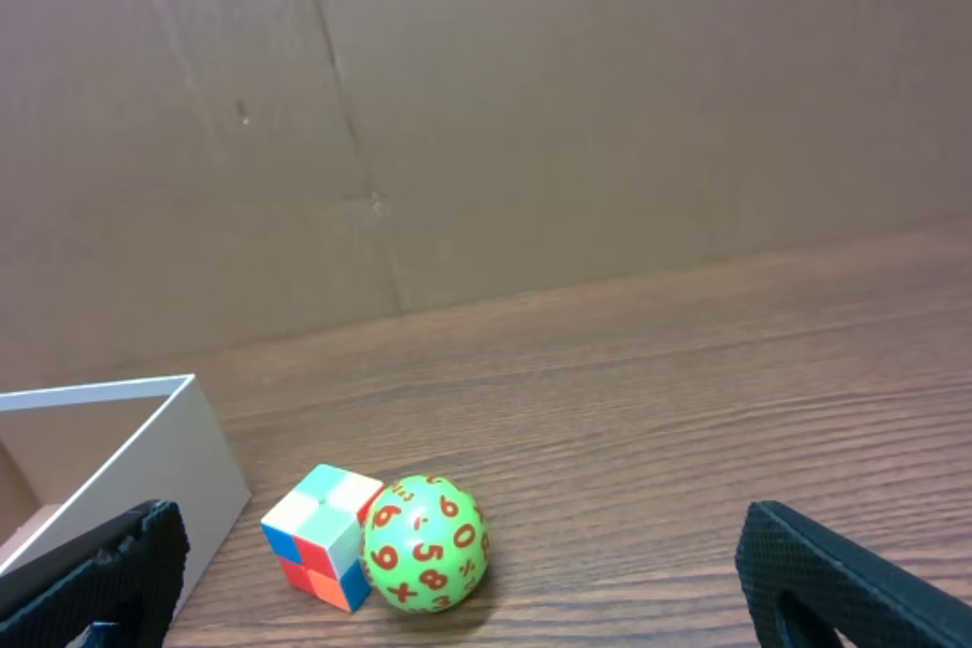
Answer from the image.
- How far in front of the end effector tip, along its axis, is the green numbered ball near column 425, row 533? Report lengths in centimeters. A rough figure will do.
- 14 centimeters.
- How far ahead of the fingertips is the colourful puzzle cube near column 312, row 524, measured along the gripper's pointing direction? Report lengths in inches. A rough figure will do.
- 6 inches.
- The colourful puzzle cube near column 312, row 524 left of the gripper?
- Yes.
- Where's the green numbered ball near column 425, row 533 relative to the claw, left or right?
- Left.
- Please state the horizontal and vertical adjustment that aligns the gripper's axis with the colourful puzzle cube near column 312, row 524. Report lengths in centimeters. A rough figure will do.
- Left: 8 centimeters, then down: 15 centimeters.
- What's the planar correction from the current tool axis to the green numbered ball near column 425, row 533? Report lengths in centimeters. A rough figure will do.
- Left: 1 centimeter, then down: 13 centimeters.
